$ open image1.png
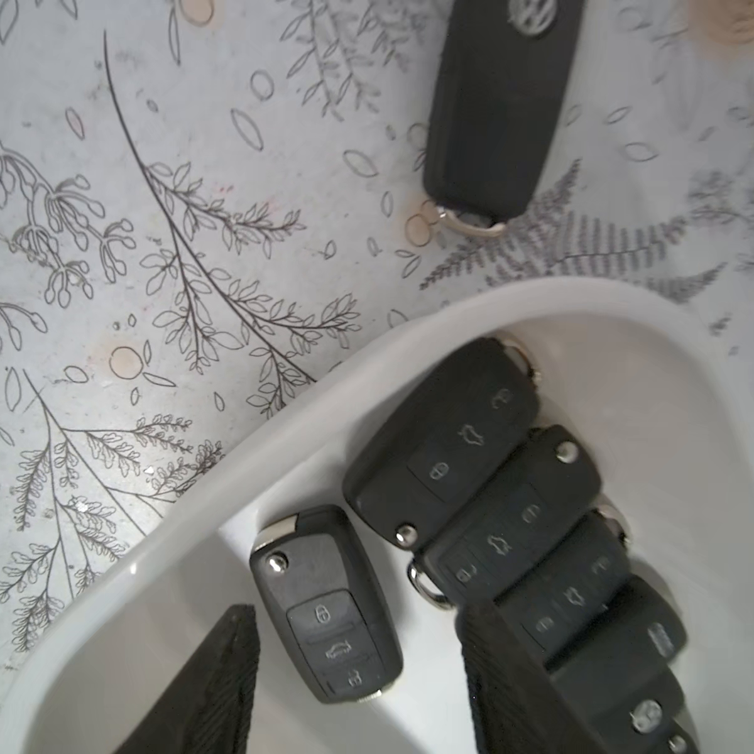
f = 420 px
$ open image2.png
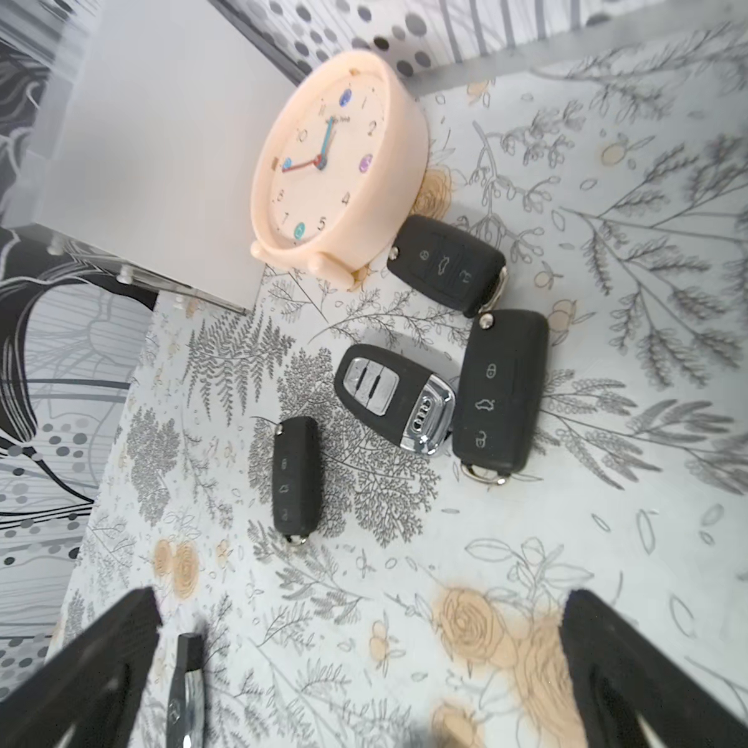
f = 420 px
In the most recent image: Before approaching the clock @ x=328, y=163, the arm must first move 2.1 cm left and 8.1 cm up.
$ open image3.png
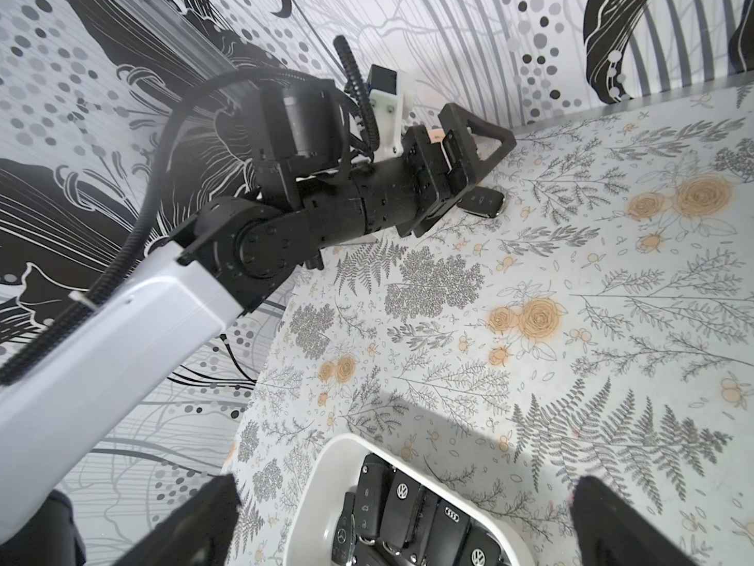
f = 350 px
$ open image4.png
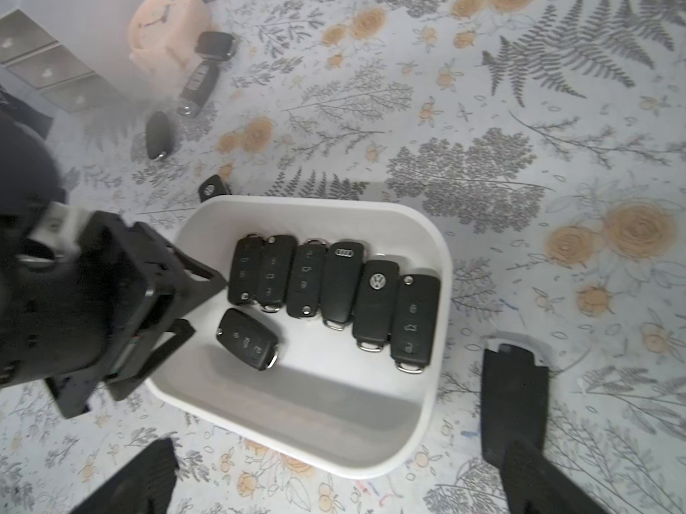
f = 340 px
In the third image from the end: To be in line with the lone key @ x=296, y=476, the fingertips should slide 3.7 cm left.
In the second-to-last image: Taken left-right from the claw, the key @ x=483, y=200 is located 9.9 cm right.
